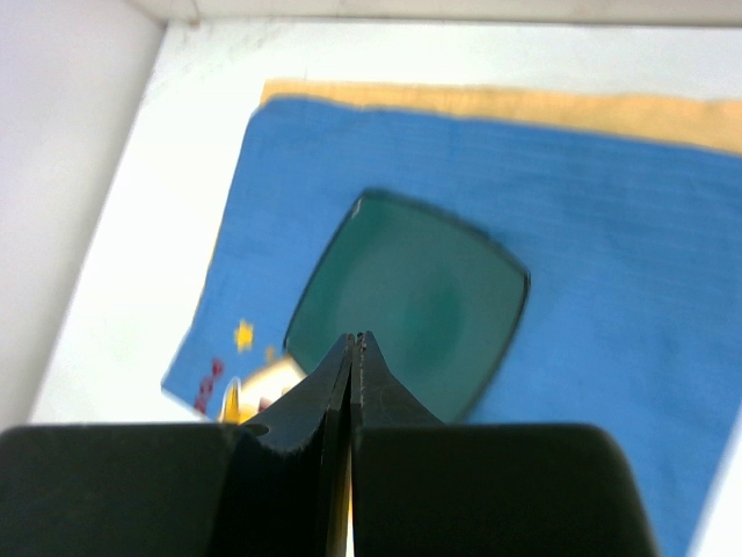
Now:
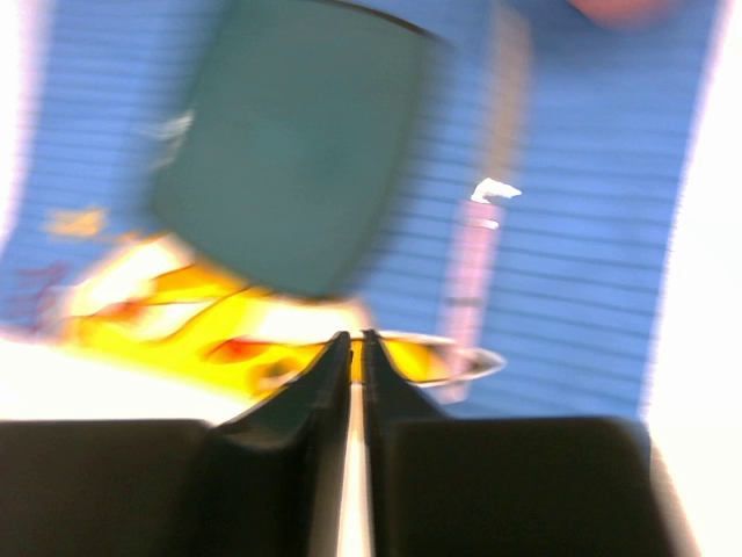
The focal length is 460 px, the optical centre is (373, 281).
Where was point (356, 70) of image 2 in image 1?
[452, 273]
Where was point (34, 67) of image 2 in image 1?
[220, 211]
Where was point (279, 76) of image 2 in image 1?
[393, 265]
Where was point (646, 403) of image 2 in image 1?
out of view
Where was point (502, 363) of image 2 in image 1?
hidden
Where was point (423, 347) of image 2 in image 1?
hidden
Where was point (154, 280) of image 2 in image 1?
[282, 396]
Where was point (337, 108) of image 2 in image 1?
[434, 301]
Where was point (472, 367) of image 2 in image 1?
hidden
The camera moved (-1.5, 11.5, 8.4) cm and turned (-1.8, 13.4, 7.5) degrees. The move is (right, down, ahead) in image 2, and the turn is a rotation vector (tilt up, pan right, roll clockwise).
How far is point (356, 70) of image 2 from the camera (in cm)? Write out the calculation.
Same point in image 1: (452, 273)
Lens distortion: small
Without the rotation = (452, 273) rotated by (1.8, -13.4, -7.5) degrees = (341, 256)
Shift in y = 256 − 70 = 186 px
Pixels from centre = 256 − 281 = -25 px
Depth = (focal length × move down − pixels from centre × move ahead) ÷ shift = (460 × 11.5 − (-25) × 8.4) ÷ 186 = (5290 − (-210)) ÷ 186 = 5500 ÷ 186 = 29.6 cm
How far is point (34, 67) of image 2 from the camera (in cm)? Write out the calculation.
Same point in image 1: (220, 211)
Lens distortion: small
Without the rotation = (220, 211) rotated by (1.8, -13.4, -7.5) degrees = (77, 218)
Shift in y = 218 − 67 = 151 px
Pixels from centre = 218 − 281 = -63 px
Depth = (focal length × move down − pixels from centre × move ahead) ÷ shift = (460 × 11.5 − (-63) × 8.4) ÷ 151 = (5290 − (-529.2)) ÷ 151 = 5819.2 ÷ 151 = 38.5 cm
